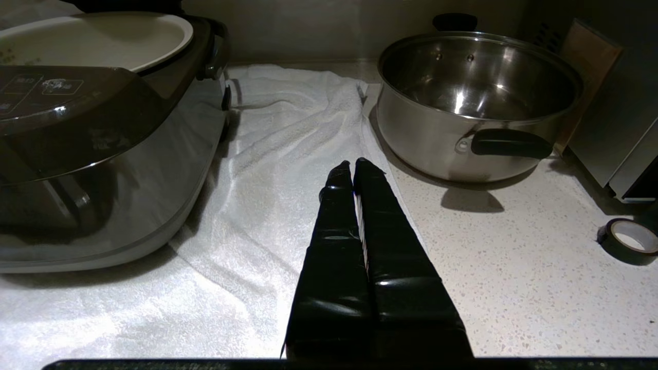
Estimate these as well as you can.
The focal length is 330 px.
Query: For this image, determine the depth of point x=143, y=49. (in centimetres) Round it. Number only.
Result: 44
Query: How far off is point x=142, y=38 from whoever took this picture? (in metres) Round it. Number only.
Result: 0.44
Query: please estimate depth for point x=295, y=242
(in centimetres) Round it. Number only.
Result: 36
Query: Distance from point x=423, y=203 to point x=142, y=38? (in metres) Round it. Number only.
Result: 0.43
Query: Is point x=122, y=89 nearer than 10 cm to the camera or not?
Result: No
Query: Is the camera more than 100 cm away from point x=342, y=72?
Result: No
